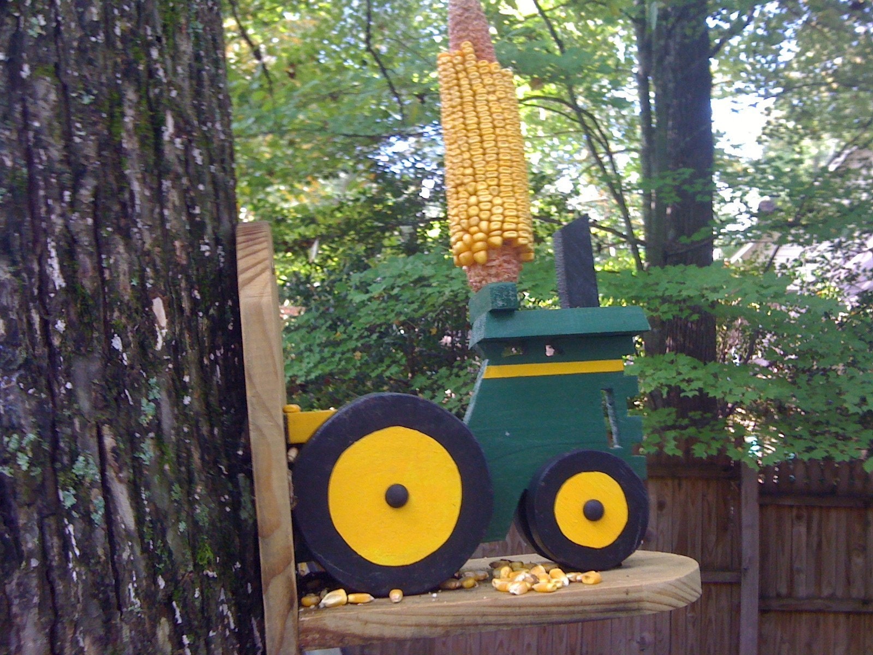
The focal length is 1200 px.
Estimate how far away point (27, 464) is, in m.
0.606
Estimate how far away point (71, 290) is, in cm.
62.5
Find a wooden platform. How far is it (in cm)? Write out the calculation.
Position in the image: (509, 609)
Opposite edges: (299, 631), (698, 578)
Span in the image = √((698 - 299)² + (631 - 578)²) = 403 px
True span ≈ 22.9 cm
Distance from the camera = focal length × true span / span in the image = 1200 × 22.9 / 403 = 68.2 cm
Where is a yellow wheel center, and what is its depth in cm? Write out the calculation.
Position in the image: (373, 506)
Opposite edges: (383, 565), (406, 429)
Span in the image = √((406 - 383)² + (565 - 429)²) = 138 px
True span ≈ 7.9 cm
Distance from the camera = focal length × true span / span in the image = 1200 × 7.9 / 138 = 68.7 cm
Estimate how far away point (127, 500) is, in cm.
62.7
